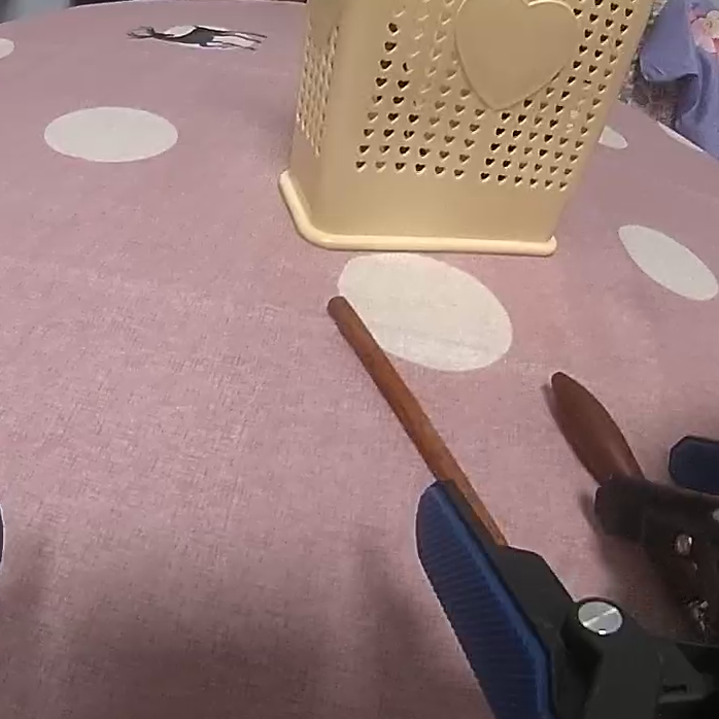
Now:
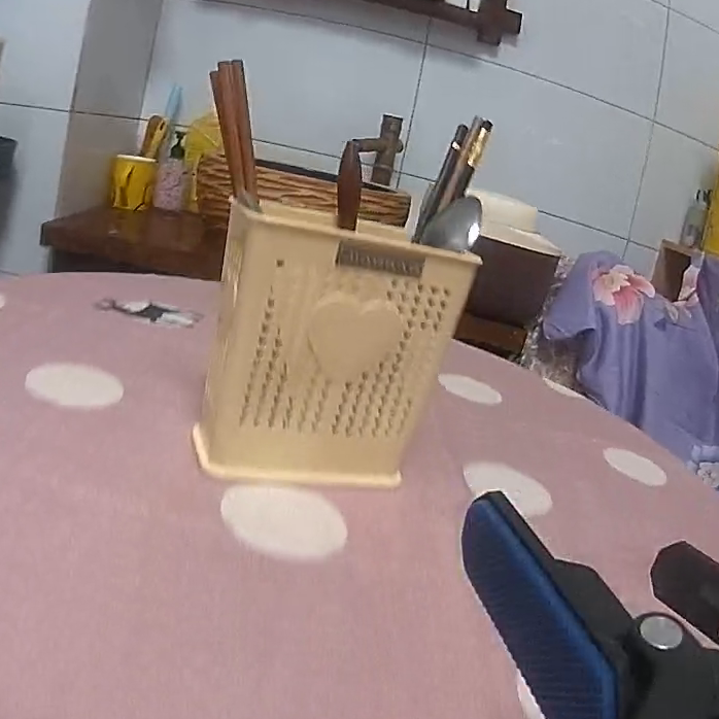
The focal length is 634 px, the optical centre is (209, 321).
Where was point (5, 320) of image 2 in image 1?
[13, 68]
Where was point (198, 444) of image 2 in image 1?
[292, 200]
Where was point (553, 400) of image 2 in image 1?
[685, 154]
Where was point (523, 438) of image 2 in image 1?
[665, 195]
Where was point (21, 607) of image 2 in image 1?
[56, 515]
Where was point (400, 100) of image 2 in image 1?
out of view
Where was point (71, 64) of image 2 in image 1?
out of view
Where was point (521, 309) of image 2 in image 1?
hidden
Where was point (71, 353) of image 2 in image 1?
[103, 94]
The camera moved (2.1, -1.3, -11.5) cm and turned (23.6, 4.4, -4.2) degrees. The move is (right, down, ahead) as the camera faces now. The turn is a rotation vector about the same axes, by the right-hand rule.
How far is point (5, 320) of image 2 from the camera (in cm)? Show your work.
Same point in image 1: (13, 68)
Lens distortion: too large to triangulate
Estimated depth: about 54.2 cm
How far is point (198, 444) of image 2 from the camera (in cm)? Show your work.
Same point in image 1: (292, 200)
Lens distortion: small
With the camera's turn undone = (292, 200) rotated by (-23.6, -4.4, 4.2) degrees = (242, 469)
Shift in x = 242 - 198 = 44 px
Pixels from centre = 242 - 209 = 33 px
Depth = (focal length * move right - pixels from centre * move ahead) / shift = (634 * 2.1 - 33 * (-11.5)) / 44 = (1331.4 - (-379.5)) / 44 = 1710.9 / 44 = 38.9 cm
